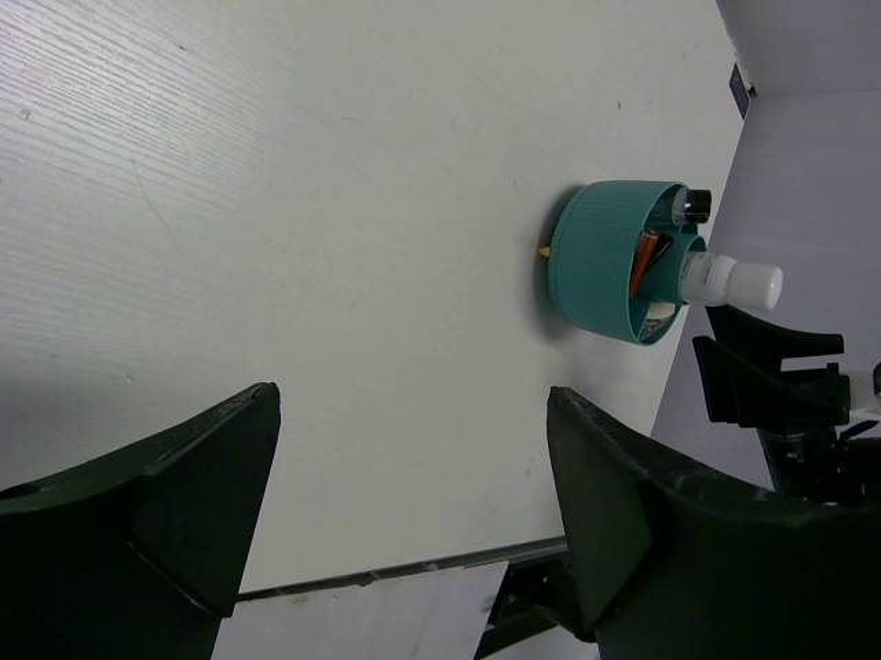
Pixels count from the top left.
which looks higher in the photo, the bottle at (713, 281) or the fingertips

the bottle at (713, 281)

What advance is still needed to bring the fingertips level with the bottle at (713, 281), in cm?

roughly 23.2cm

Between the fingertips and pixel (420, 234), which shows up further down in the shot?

the fingertips

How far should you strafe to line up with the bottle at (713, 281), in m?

right: 0.235m

